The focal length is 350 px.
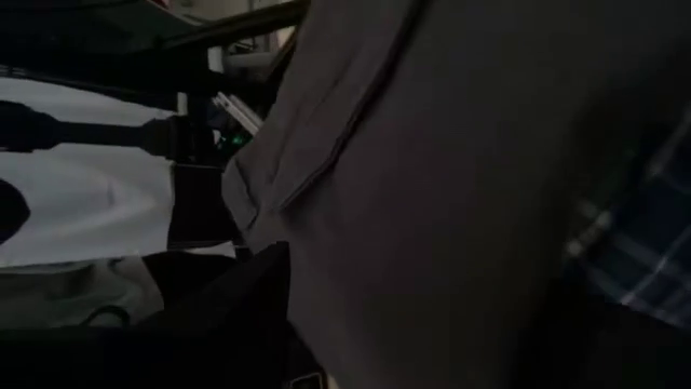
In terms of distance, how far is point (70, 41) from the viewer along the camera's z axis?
0.389 meters

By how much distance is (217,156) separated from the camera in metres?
0.706

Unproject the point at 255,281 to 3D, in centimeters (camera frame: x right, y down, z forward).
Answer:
(-2.1, 1.9, 7.8)

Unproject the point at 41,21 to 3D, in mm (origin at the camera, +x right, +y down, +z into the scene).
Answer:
(-333, -190, 377)

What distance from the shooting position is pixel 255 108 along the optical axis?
542 millimetres

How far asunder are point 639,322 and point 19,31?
539mm

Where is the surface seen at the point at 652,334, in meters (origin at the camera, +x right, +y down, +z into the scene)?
(0.048, 0.022, 0.055)

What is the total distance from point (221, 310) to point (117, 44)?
0.465 meters

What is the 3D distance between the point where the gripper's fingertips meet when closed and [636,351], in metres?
0.067

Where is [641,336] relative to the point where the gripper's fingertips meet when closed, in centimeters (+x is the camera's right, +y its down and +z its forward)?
(3.5, 0.3, -5.5)

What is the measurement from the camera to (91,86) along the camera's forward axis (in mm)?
416

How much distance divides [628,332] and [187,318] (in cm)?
7.4

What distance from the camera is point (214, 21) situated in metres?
0.397

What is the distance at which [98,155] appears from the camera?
2.101 meters

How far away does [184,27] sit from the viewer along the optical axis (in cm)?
40.7

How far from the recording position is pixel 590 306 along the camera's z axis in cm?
6.5

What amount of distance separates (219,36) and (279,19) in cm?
7.1

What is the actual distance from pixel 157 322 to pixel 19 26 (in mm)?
482

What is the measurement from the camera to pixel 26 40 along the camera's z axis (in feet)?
1.216
